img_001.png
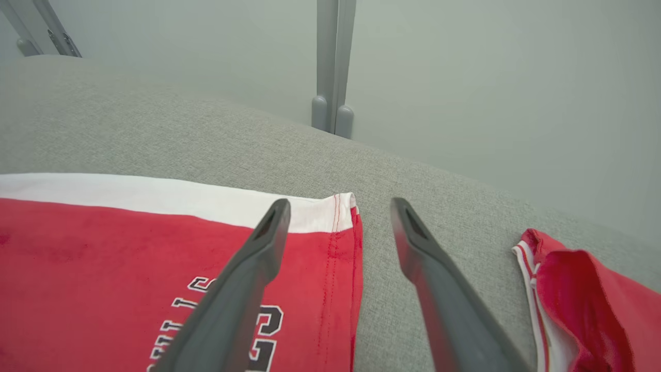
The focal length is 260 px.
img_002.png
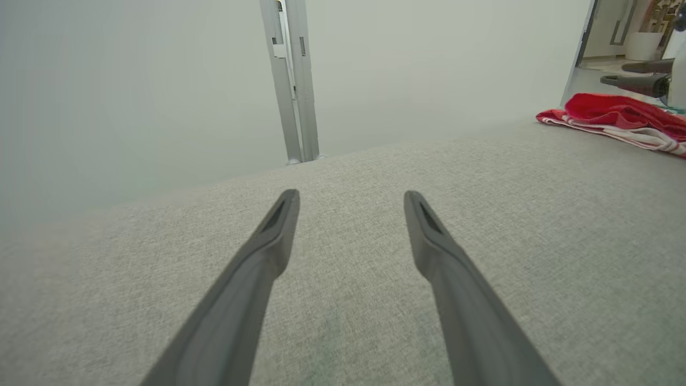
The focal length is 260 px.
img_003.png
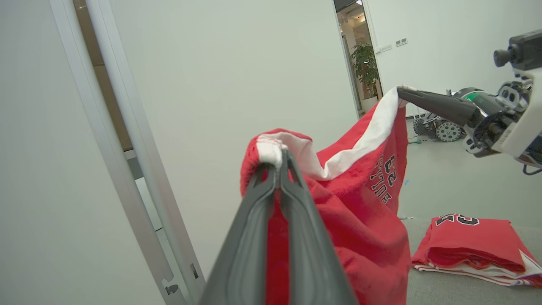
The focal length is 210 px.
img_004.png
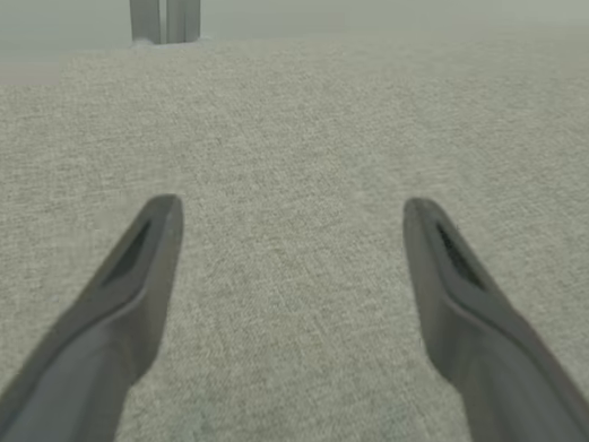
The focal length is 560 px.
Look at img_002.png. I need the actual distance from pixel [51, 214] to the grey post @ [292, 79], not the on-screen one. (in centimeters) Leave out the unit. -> 56.4
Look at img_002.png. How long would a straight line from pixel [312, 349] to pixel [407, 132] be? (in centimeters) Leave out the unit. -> 67.4
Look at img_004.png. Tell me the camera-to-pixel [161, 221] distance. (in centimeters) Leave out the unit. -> 9.6
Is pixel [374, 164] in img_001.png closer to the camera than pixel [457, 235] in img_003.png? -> Yes.
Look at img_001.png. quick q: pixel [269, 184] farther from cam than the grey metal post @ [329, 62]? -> No.
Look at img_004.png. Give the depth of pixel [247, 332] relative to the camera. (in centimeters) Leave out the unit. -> 15.4
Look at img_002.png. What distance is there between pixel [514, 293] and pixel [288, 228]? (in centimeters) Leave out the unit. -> 13.4
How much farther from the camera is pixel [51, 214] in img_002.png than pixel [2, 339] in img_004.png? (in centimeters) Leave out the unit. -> 35.5
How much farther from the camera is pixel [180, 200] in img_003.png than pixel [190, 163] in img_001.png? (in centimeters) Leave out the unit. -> 17.5
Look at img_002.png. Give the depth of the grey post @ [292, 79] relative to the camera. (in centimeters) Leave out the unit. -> 56.1
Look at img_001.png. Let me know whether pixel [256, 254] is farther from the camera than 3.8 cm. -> Yes.
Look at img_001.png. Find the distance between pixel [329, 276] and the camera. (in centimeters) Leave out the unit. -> 17.1
